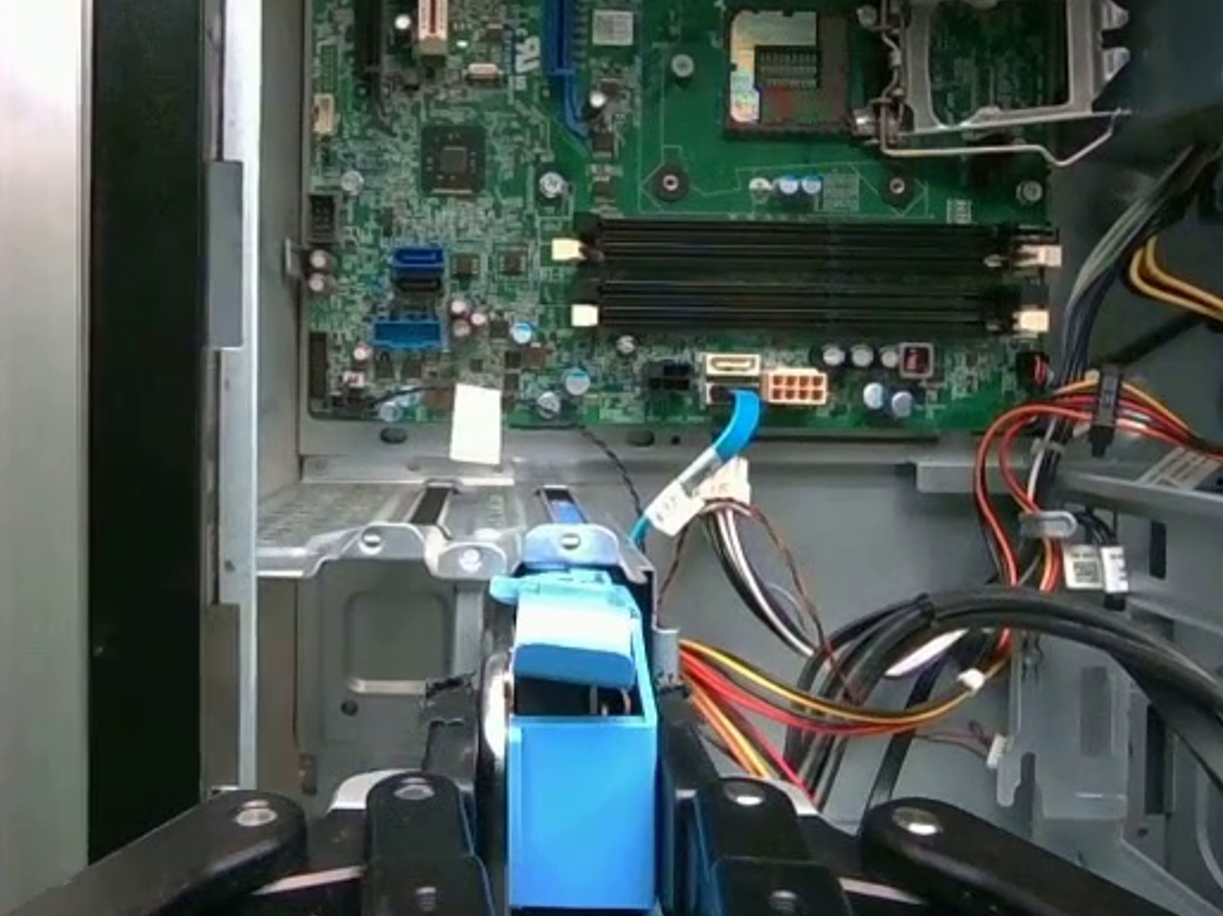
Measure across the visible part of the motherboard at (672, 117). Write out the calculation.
Physical size ≈ 24.4 cm
Opposite edges: (310, 117), (1088, 117)
Size in the image = 1088 - 310 = 778 px
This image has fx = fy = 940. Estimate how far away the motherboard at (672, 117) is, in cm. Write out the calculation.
Distance from the camera = focal length · physical size / size in the image = 940 · 24.4 / 778 = 29.5 cm
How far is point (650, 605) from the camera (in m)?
0.18
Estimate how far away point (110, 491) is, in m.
0.16
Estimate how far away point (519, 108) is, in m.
0.31
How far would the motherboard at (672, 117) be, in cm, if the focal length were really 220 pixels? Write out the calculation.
Distance from the camera = focal length · physical size / size in the image = 220 · 24.4 / 778 = 6.9 cm
